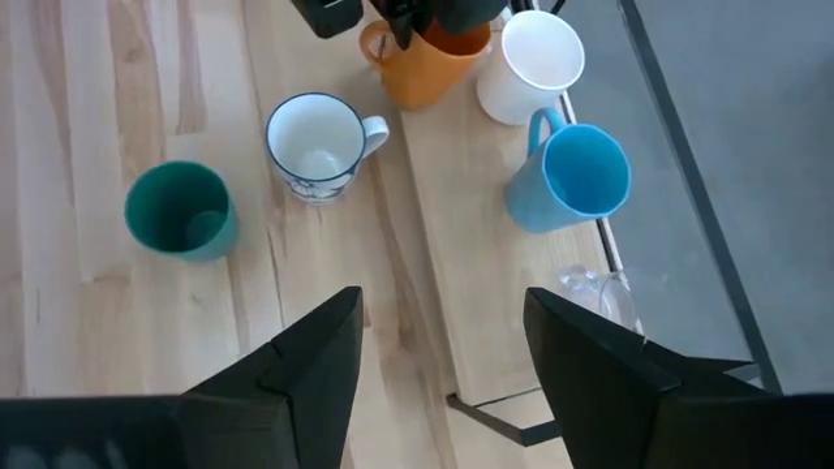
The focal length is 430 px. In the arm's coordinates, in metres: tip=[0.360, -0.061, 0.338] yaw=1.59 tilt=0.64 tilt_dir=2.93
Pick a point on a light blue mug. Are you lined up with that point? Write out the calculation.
Light blue mug: at (574, 176)
Where the gripper would land, going straight down: (367, 336)
Error right in the image ≈ 0.195 m
Error up in the image ≈ 0.155 m
Image right, in the arm's axes = (cos(yaw), sin(yaw)) = (cos(1.59), sin(1.59)) = (-0.019, 1.000)
Image up, in the arm's axes = (-sin(yaw), cos(yaw)) = (-1.000, -0.019)
Move = error right × image right + error up × image up = 0.195 × (-0.019, 1.000) + 0.155 × (-1.000, -0.019) = (-0.159, 0.192) m
Target = tip + move = (0.360, -0.061) + (-0.159, 0.192) = (0.201, 0.131) m
Length of the move = √((-0.159)² + 0.192²) = 0.249 m
Lined up (within 0.02 m)? 0.249 ≥ 0.02, so no
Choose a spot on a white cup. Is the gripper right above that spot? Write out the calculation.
White cup: at (541, 60)
Where the gripper would land, going straight down: (367, 336)
Error right in the image ≈ 0.149 m
Error up in the image ≈ 0.256 m
Image right, in the arm's axes = (cos(yaw), sin(yaw)) = (cos(1.59), sin(1.59)) = (-0.019, 1.000)
Image up, in the arm's axes = (-sin(yaw), cos(yaw)) = (-1.000, -0.019)
Move = error right × image right + error up × image up = 0.149 × (-0.019, 1.000) + 0.256 × (-1.000, -0.019) = (-0.259, 0.144) m
Target = tip + move = (0.360, -0.061) + (-0.259, 0.144) = (0.101, 0.083) m
Length of the move = √((-0.259)² + 0.144²) = 0.296 m
Lined up (within 0.02 m)? 0.296 ≥ 0.02, so no
